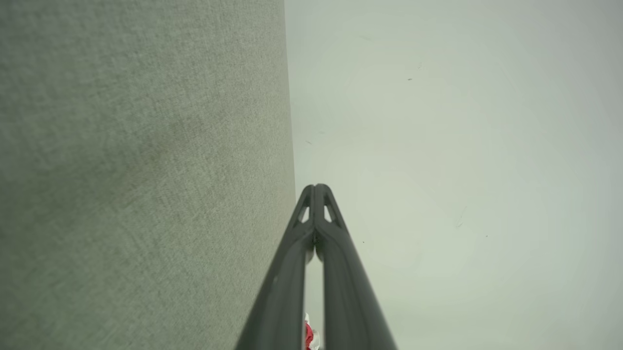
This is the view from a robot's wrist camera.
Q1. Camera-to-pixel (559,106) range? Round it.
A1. 39 centimeters

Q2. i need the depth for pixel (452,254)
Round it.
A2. 52 centimeters

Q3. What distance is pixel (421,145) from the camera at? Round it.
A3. 44 centimeters

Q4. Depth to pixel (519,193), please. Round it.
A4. 46 centimeters

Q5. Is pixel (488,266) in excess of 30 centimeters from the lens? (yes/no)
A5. yes

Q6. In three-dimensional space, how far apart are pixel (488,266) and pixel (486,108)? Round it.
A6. 34 centimeters

